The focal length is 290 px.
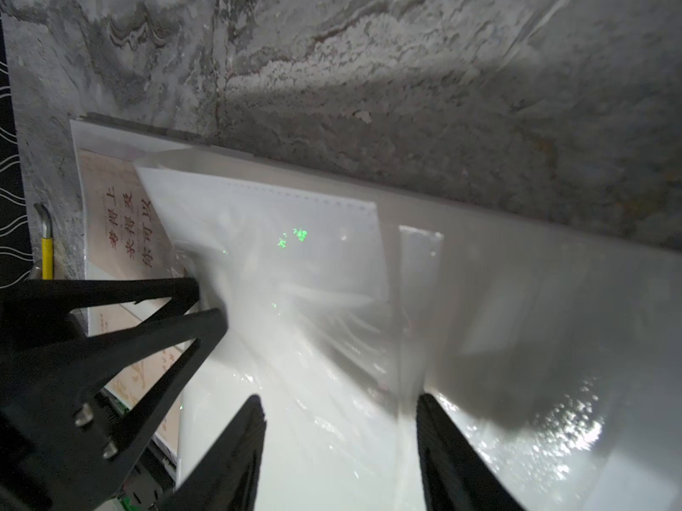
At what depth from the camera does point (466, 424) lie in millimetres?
111

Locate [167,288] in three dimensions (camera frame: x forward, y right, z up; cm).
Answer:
(16.7, -10.1, -1.8)

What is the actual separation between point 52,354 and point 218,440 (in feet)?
0.251

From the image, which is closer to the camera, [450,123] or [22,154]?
[450,123]

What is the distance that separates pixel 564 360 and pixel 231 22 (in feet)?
0.660

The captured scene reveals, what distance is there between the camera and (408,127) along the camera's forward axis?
0.366 ft

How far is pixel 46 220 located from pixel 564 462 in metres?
0.479

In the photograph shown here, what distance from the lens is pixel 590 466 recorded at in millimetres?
96

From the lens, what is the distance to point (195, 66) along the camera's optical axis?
0.166 meters

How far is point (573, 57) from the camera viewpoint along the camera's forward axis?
0.275 feet

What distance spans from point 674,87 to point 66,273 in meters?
0.484

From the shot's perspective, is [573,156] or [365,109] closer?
[573,156]

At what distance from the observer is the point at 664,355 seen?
8.3 cm

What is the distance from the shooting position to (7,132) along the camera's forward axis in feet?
1.245

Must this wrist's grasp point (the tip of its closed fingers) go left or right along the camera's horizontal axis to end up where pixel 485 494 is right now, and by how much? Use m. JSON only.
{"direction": "right", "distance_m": 0.029}

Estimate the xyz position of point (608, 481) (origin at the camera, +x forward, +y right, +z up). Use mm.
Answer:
(96, 89, -70)

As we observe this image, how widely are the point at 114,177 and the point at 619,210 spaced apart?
29.0 cm

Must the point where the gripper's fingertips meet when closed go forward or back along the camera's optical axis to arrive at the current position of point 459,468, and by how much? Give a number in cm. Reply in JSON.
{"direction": "back", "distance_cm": 3.1}

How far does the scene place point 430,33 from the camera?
10.2 centimetres

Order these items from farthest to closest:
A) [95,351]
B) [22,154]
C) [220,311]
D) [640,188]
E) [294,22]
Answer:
[22,154]
[220,311]
[294,22]
[95,351]
[640,188]

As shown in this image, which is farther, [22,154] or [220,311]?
[22,154]

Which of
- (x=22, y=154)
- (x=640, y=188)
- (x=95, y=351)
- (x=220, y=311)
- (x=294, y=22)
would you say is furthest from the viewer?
(x=22, y=154)

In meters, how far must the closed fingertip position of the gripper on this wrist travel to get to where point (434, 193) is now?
0.081

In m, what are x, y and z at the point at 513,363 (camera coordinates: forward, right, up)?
(0.099, 0.059, -0.034)

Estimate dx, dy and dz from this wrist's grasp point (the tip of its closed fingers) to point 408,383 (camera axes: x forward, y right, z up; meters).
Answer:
(0.023, 0.027, 0.000)

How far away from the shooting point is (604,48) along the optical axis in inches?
3.17
